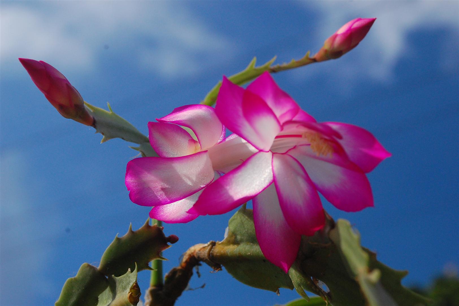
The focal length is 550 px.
[request] gripper aperture needed for the pink and white flower seen at x=288, y=167?
[reply] About 4.3 centimetres.
[request] What is the distance between the camera and the veined petal seen at x=274, y=230?
[reply] Around 14.1 centimetres.
